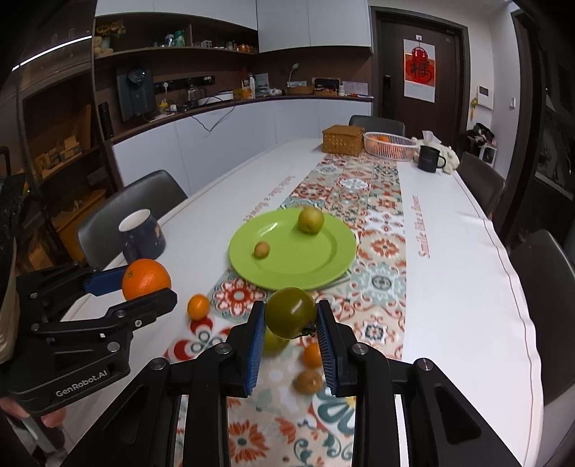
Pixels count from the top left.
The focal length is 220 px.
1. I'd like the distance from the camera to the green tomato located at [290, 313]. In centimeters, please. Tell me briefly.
Roughly 10.5 centimetres.
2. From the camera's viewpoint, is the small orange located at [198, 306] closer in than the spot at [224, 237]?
Yep.
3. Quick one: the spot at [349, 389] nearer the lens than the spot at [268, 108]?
Yep.
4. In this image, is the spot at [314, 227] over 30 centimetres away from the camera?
Yep.
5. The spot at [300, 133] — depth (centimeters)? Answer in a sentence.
The camera is 187.9 centimetres from the spot at [300, 133].
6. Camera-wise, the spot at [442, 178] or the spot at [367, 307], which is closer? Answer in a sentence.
The spot at [367, 307] is nearer.
